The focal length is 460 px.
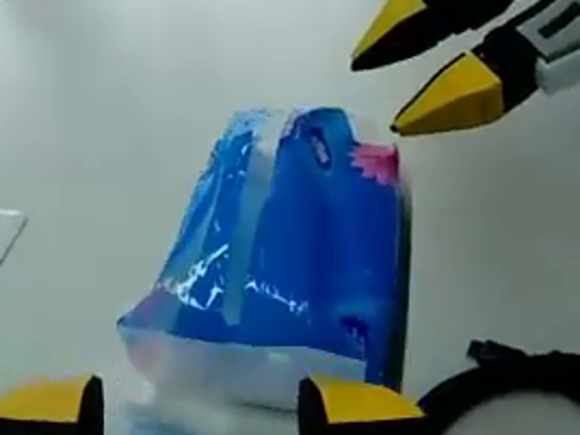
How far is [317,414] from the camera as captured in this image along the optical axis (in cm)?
10.0

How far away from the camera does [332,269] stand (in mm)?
170

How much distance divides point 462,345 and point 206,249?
11.7 cm

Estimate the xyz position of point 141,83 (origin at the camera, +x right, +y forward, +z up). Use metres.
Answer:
(-0.129, 0.377, 0.118)

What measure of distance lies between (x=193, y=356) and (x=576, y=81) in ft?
0.628

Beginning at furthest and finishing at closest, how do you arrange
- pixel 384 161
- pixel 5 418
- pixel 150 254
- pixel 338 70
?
1. pixel 338 70
2. pixel 150 254
3. pixel 384 161
4. pixel 5 418

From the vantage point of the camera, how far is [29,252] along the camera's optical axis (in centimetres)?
26.9

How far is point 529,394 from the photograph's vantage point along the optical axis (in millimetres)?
164

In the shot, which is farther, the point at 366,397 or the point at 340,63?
the point at 340,63

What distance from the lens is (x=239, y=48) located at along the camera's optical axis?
379 mm

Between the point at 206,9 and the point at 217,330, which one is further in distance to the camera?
the point at 206,9

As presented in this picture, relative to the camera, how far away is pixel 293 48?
0.362 metres

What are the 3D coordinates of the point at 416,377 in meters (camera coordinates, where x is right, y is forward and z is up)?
(0.055, 0.182, -0.068)

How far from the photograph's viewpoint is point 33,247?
0.886 ft

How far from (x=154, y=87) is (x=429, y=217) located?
0.834 ft

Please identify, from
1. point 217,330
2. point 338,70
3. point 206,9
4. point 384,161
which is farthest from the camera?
point 206,9

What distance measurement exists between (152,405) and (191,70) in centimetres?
28.0

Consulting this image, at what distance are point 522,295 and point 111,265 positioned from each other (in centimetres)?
21.9

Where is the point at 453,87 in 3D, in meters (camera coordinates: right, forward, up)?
(0.067, 0.171, 0.050)

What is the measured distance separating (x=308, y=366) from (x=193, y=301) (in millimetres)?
46

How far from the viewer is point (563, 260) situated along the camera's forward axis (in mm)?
198

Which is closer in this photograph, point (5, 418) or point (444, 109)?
point (5, 418)

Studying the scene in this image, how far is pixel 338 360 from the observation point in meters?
0.146
